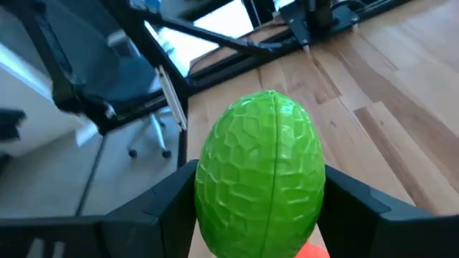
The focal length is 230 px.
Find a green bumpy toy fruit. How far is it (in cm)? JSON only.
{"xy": [260, 182], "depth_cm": 7.1}
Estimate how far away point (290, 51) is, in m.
0.565
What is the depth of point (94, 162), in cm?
239.1
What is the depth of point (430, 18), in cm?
44.7
